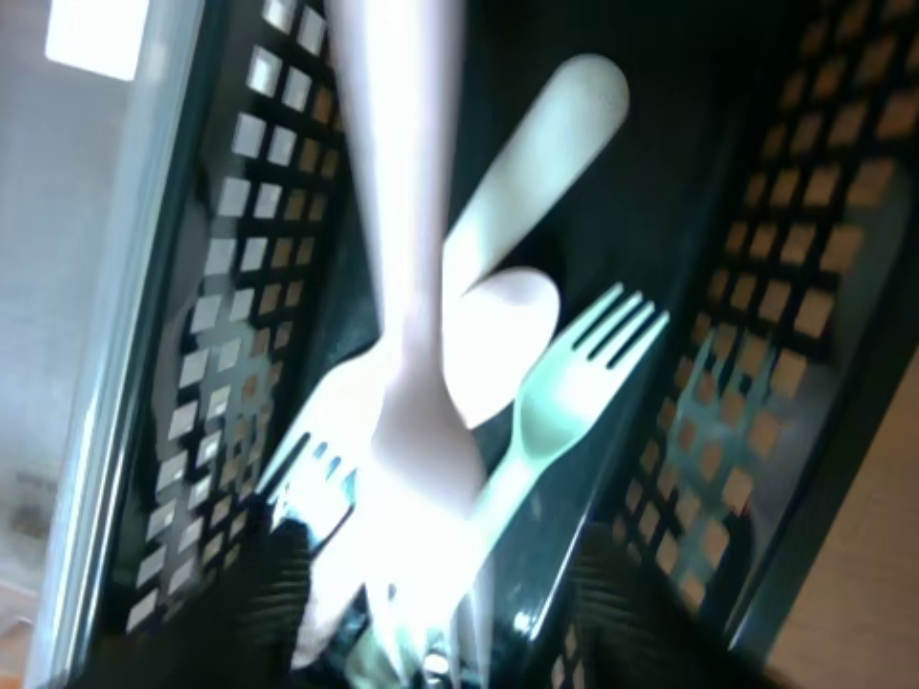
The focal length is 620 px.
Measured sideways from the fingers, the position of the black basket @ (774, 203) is 0.076 m to the right.
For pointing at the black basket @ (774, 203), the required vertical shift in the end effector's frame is up.
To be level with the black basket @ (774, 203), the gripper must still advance 0.070 m.
